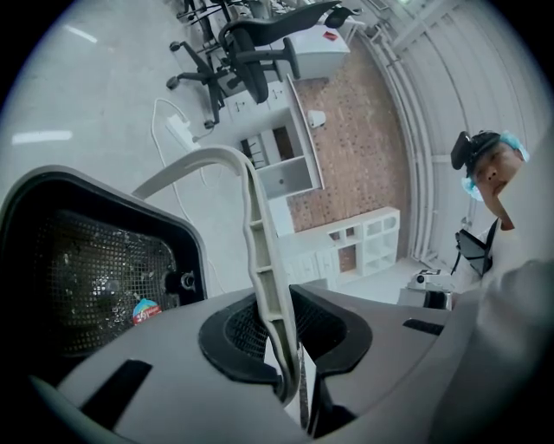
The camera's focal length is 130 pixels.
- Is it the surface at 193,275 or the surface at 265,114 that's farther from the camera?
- the surface at 265,114
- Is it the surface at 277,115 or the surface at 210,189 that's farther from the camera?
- the surface at 277,115
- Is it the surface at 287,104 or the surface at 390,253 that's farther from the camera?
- the surface at 390,253
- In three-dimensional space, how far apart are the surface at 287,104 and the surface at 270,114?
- 18.3 cm
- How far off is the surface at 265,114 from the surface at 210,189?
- 93.2 cm
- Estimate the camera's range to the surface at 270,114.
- 102.6 cm
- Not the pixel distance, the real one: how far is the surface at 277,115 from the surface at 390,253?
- 242.5 cm
